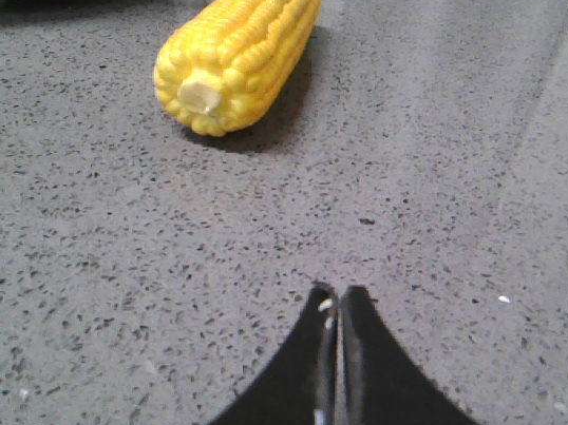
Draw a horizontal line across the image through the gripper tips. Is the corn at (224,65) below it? No.
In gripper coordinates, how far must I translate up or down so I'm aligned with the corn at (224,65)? Move 4.2 centimetres up.
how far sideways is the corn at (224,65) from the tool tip Should be 4.5 centimetres left.
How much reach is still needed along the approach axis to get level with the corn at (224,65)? I'd say 10.6 centimetres.
